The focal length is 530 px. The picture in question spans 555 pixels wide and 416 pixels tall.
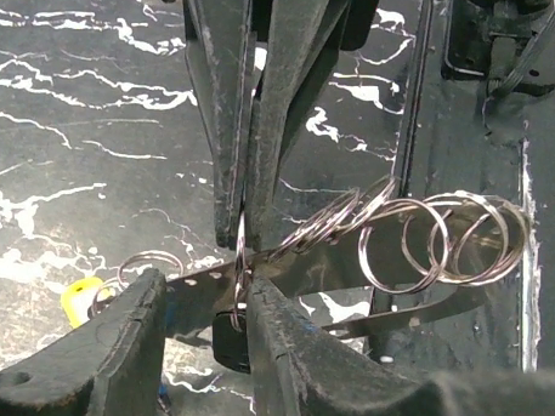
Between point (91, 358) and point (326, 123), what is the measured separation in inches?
10.60

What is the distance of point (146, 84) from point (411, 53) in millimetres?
180

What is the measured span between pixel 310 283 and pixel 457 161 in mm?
199

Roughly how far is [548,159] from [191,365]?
0.237 metres

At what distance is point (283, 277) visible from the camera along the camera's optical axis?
0.508 feet

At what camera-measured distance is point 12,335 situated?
241mm

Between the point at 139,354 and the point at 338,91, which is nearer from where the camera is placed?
the point at 139,354

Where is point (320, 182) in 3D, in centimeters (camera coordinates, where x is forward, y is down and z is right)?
(30.5, -1.4, 2.3)

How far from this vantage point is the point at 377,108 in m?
0.341

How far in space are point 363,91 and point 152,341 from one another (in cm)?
27.1

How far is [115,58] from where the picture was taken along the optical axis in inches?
13.89

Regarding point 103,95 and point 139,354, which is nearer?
point 139,354

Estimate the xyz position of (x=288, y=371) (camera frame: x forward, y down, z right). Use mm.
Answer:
(78, 24, 1)

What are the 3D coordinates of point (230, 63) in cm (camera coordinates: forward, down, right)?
(12.8, -3.5, -1.2)

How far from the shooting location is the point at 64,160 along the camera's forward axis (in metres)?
0.302

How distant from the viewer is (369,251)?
151 mm

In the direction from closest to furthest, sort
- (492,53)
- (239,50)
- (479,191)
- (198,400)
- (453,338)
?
(239,50) → (198,400) → (453,338) → (479,191) → (492,53)

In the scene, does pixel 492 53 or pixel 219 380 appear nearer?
pixel 219 380

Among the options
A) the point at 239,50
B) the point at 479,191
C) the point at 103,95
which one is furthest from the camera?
the point at 103,95

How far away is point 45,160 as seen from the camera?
0.301 m

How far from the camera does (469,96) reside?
1.163ft

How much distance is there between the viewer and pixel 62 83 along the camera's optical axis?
0.337 metres
